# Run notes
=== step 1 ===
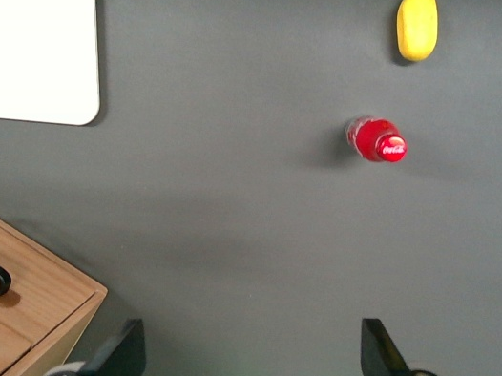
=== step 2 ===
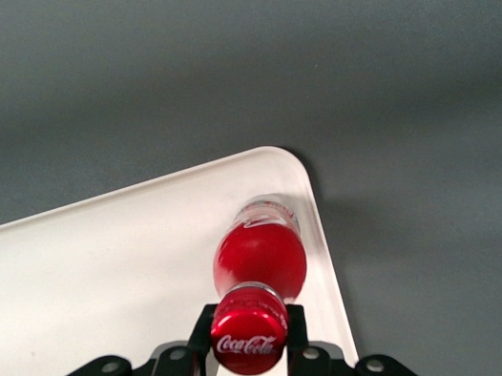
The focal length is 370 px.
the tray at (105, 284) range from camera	338 mm
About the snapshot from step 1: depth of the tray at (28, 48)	552 mm
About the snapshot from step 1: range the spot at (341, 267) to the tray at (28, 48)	571 mm
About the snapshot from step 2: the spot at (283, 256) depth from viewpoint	178 mm
